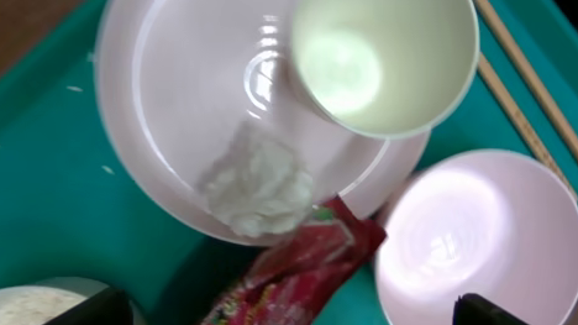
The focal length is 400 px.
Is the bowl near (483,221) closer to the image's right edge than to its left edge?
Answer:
yes
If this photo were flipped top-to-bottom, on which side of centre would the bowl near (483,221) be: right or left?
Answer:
right
